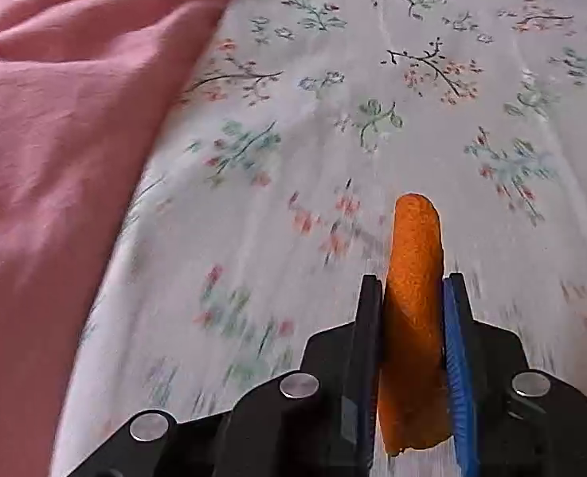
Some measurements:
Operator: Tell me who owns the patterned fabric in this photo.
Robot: I can't tell who owns the fabric from the photo.
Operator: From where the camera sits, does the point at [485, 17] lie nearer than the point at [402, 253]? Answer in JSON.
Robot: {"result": false}
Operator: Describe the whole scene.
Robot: A dark two-fingered gripper holds an orange, carrot-like object upright between its jaws. Beneath it is a pale fabric printed with small sprigs of flowers and leaves, and a plain pink fabric lies along the left side.
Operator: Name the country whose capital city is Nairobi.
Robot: Nairobi is the capital of Kenya.
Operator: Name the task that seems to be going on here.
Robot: Picking up or moving a carrot
